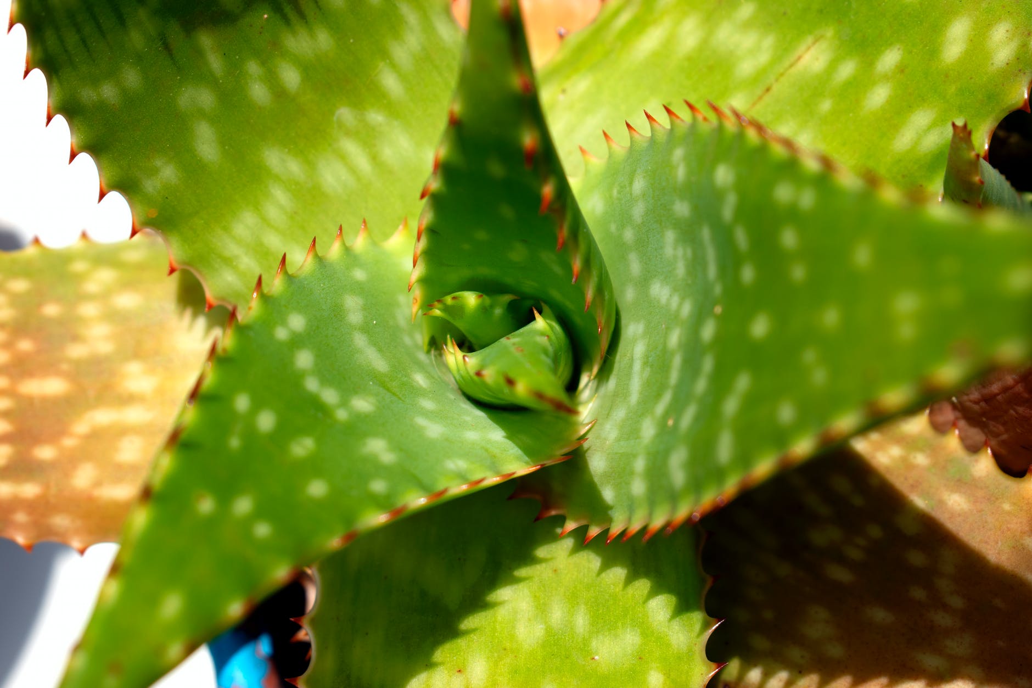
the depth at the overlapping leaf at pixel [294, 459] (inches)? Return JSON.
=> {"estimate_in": 7.2}
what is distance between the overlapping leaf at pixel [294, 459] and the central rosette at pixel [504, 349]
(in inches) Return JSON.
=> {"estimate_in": 2.1}
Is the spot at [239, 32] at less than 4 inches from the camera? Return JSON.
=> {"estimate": false}
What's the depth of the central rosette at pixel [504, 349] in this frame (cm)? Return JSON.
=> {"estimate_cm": 21.6}
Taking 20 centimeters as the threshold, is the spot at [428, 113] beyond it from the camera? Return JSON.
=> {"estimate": true}
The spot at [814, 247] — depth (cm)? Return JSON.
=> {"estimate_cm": 14.7}
